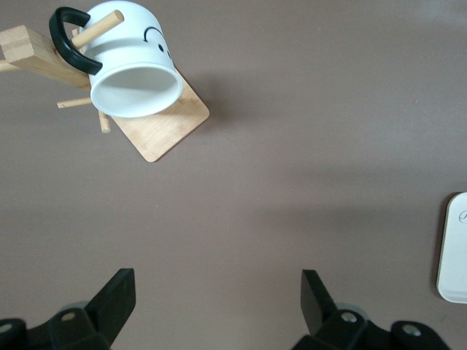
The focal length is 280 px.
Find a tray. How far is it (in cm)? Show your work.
Location: (454, 249)
Endpoints: (451, 198), (451, 302)
Size in pixels = 302 - 198 = 104 px
Actual size: about 20.9 cm
Depth = focal length * actual size / size in pixels = 280 * 20.9 / 104 = 56.3 cm
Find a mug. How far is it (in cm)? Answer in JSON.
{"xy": [136, 69], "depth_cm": 29.0}
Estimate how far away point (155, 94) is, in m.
0.336
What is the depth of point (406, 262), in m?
0.563
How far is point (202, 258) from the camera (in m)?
0.587
